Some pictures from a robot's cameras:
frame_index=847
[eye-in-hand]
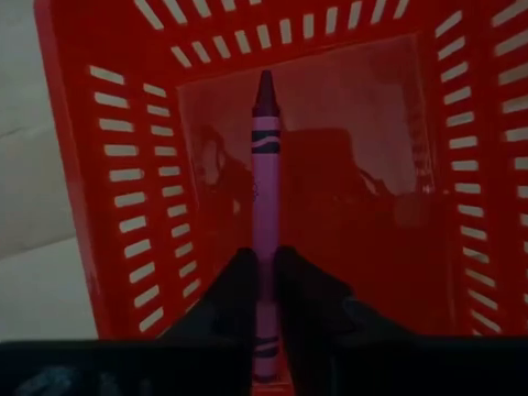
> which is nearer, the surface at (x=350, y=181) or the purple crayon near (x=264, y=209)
The purple crayon near (x=264, y=209).
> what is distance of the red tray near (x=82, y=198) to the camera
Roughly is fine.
Roughly 8cm.
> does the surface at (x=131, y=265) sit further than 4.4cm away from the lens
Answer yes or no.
Yes.
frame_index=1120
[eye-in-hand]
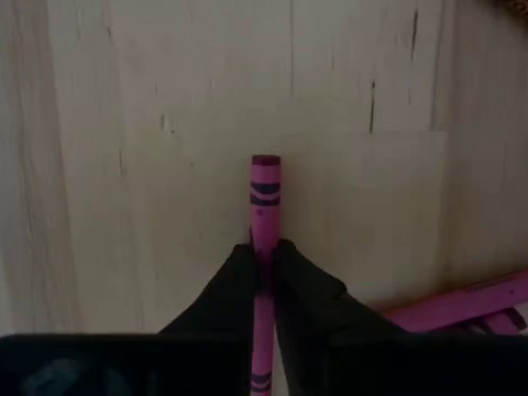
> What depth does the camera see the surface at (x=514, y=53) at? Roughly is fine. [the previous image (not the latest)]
Roughly 9cm.
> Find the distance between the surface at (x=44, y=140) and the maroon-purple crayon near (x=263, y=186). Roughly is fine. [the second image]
Roughly 6cm.
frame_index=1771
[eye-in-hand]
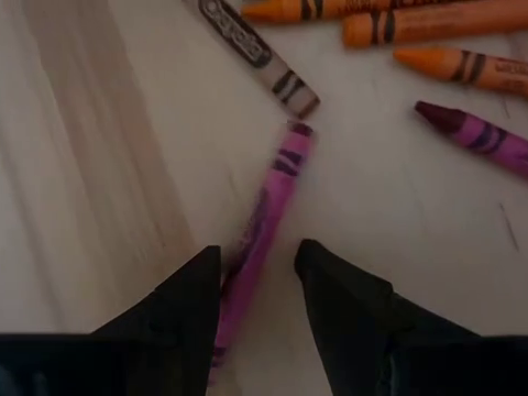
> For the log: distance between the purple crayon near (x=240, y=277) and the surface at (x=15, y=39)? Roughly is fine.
Roughly 10cm.
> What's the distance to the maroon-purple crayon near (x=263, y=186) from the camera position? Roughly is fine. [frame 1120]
Roughly 9cm.
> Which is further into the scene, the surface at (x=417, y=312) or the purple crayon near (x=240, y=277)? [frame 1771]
The purple crayon near (x=240, y=277).
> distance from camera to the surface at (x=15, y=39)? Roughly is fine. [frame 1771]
Roughly 10cm.
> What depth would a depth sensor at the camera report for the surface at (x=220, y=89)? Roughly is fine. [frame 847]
Roughly 13cm.
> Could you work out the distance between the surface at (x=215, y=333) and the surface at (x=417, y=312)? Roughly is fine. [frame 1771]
Roughly 5cm.
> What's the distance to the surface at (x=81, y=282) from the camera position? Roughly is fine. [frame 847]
Roughly 15cm.
